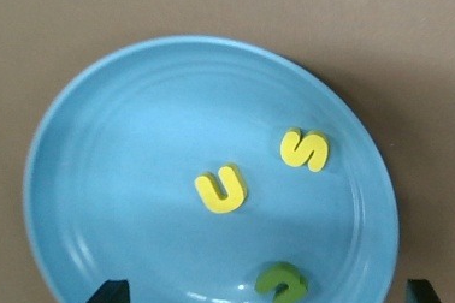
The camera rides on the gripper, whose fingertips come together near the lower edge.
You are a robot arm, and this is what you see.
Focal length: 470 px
Along the hand's up/down axis, how far is the blue plate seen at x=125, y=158 from the gripper's pointing line in mm? Leave out the unit. Positive means up.
+30
Where's the blue plate relative to the claw, left or right?
left
How far ahead along the tool axis is the blue plate from the TCP in mm? Leave out the unit.
91
